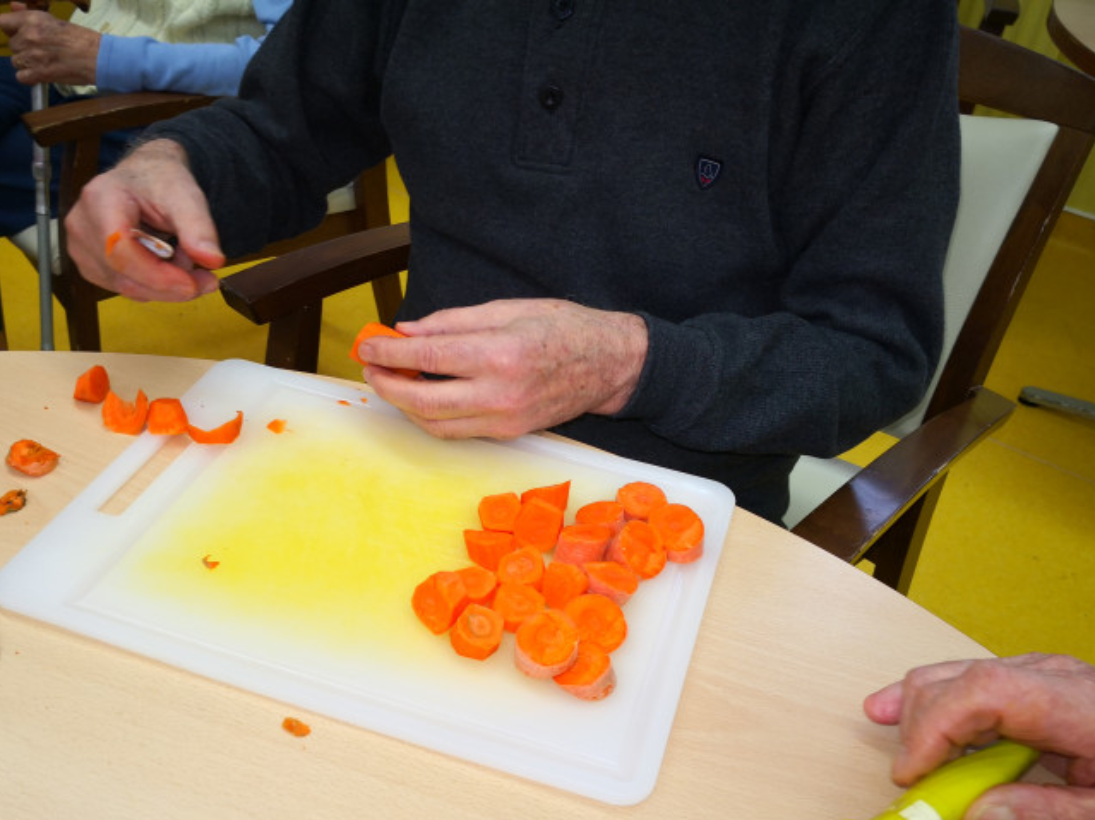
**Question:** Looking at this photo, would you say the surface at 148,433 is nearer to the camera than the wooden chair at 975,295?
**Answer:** Yep.

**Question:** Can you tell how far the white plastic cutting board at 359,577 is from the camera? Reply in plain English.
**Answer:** The depth at the white plastic cutting board at 359,577 is 29.4 inches.

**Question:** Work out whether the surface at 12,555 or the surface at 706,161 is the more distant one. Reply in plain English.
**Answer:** From the camera's viewpoint, the farther of the surface at 12,555 and the surface at 706,161 is the surface at 706,161.

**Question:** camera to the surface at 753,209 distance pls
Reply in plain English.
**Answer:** The surface at 753,209 has a depth from the camera of 35.3 inches.

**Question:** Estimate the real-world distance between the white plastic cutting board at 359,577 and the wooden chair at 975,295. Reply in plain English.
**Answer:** The segment joining the white plastic cutting board at 359,577 and the wooden chair at 975,295 has a length of 22.2 inches.

